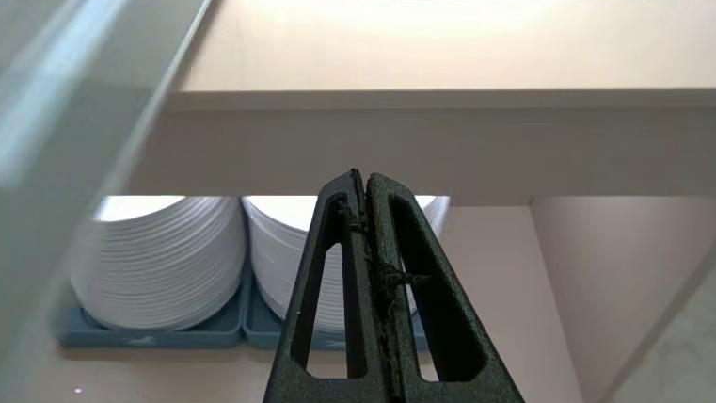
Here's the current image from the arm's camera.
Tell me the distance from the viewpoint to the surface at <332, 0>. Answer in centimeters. 45.0
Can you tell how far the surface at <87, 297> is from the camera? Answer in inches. 29.7
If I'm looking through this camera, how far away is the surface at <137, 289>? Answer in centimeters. 72.1
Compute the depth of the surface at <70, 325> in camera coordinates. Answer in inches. 31.0
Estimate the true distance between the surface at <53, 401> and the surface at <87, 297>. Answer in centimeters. 14.3
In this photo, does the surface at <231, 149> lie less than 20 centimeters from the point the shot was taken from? nope
